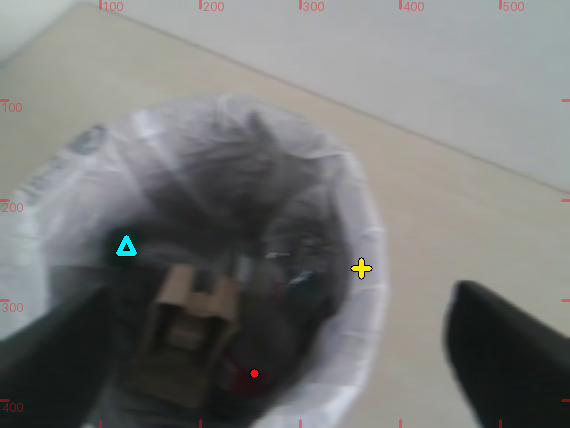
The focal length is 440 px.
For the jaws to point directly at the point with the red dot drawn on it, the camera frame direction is down.
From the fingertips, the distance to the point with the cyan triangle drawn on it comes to 29cm.
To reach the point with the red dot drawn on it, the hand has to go left.
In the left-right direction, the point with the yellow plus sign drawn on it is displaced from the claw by 4cm right.
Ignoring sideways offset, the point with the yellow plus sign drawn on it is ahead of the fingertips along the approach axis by 11cm.
